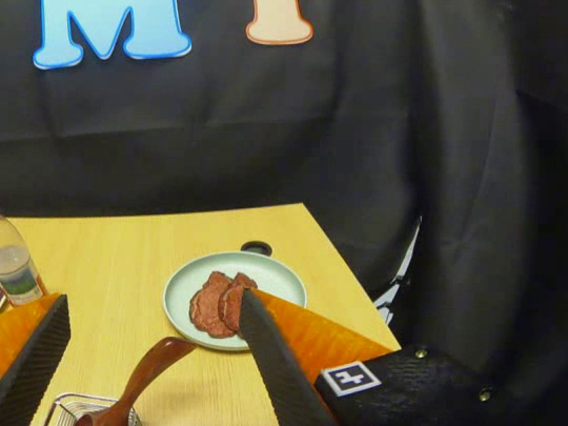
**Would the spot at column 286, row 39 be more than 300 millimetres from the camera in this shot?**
Yes

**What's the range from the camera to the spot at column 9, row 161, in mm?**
566 millimetres

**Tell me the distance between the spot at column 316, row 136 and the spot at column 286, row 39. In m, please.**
0.257 metres

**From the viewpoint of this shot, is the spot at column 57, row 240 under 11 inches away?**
No

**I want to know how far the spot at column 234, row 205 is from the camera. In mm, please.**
798 millimetres

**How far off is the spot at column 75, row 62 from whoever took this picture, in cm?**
52.6 centimetres

